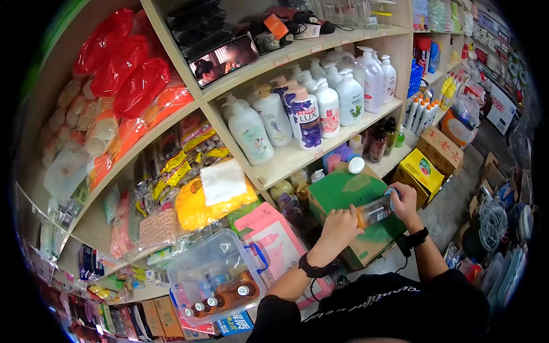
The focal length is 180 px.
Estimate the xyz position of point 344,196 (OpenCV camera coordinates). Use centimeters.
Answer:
(20.6, 9.9, 51.3)

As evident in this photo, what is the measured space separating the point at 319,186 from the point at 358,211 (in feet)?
0.540

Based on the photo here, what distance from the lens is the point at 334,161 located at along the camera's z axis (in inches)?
30.51

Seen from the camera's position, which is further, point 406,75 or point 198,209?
point 406,75

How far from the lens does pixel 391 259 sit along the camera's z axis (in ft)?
3.716

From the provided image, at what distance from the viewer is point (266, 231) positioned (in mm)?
557

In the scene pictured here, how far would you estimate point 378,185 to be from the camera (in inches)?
19.89

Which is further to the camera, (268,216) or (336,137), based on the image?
(336,137)

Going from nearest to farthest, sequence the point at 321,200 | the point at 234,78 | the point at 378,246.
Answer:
1. the point at 234,78
2. the point at 378,246
3. the point at 321,200

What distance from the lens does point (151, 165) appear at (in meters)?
0.602

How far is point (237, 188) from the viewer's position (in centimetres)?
54.0

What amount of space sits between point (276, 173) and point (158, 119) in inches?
16.47

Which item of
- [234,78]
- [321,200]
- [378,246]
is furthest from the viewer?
[321,200]

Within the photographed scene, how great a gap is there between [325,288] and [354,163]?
0.399m

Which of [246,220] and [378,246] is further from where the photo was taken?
[246,220]

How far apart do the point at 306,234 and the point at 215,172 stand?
488 mm

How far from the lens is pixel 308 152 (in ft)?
2.075

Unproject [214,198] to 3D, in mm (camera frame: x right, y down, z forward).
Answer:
(-202, 107, 533)

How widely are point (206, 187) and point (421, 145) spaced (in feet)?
3.821

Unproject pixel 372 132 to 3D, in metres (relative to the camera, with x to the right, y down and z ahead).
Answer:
(0.530, -0.183, 0.871)

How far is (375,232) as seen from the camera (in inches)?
17.13

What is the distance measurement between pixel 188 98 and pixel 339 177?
19.32 inches

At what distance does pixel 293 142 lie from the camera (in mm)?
673
